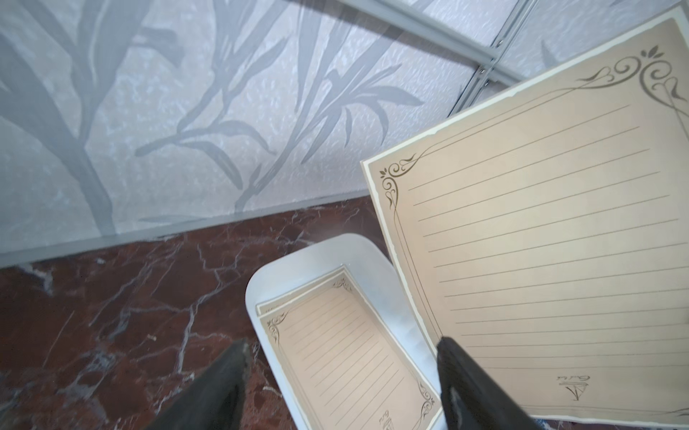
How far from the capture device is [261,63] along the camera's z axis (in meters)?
0.360

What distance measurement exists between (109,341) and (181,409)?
350 mm

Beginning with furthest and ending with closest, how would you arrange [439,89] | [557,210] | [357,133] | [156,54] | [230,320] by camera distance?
[439,89] > [357,133] > [230,320] > [156,54] > [557,210]

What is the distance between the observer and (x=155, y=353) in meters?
0.301

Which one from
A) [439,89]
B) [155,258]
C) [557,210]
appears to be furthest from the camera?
[439,89]

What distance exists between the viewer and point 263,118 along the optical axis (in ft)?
1.371

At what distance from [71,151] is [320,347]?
41.0 centimetres

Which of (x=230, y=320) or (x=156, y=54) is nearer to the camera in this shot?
(x=156, y=54)

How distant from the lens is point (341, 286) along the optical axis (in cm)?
45.1

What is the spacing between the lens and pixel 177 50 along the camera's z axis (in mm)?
296

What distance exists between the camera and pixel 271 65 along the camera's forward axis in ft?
1.213

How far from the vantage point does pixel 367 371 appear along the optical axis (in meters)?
0.367

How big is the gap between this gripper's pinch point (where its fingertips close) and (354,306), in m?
0.354

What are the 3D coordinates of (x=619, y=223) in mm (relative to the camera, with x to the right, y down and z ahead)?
(195, 6, 170)

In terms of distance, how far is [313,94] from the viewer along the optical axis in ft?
1.450

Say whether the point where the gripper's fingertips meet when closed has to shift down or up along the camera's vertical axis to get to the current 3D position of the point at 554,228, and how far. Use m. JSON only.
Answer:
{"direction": "up", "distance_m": 0.040}

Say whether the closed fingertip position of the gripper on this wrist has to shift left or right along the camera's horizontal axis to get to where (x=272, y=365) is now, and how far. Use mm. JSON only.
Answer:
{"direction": "left", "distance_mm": 84}

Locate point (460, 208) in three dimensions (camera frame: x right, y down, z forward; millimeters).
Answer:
(103, -4, 211)

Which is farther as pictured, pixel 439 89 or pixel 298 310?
pixel 439 89

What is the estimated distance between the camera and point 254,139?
1.426 ft

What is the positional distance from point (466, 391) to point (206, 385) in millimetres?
77

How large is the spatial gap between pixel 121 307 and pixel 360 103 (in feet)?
1.691

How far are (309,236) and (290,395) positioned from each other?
273mm

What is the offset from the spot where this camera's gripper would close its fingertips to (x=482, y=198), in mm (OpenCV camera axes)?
(117, -62, 108)

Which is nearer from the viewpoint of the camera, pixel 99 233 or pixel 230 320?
pixel 230 320

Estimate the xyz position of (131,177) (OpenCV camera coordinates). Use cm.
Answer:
(-31.7, -5.1, 36.2)

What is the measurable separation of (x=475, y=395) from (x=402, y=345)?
1.265 ft
